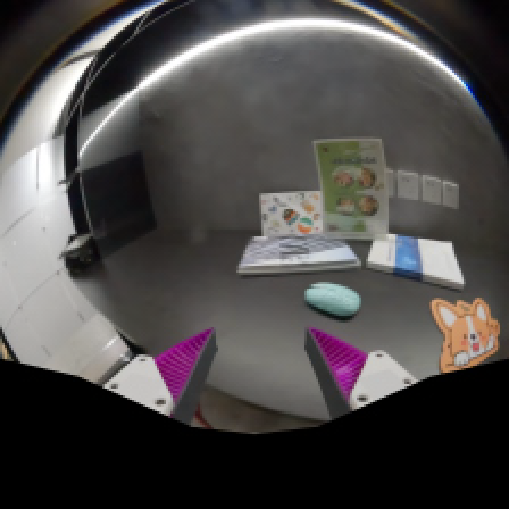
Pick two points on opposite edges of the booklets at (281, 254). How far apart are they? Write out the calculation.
Real span ≈ 30.9 cm
Edges: (241, 256), (352, 252)
Span in the image = √((352 − 241)² + (256 − 252)²) = 111 px
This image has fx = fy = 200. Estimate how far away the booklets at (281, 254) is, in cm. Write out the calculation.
Distance from the camera = focal length × real span / span in the image = 200 × 30.9 / 111 = 55.7 cm
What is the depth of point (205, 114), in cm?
65.4
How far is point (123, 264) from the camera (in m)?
0.65
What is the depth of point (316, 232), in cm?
65.3
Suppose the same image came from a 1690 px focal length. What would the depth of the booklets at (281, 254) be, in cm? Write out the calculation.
Distance from the camera = focal length × real span / span in the image = 1690 × 30.9 / 111 = 470.5 cm
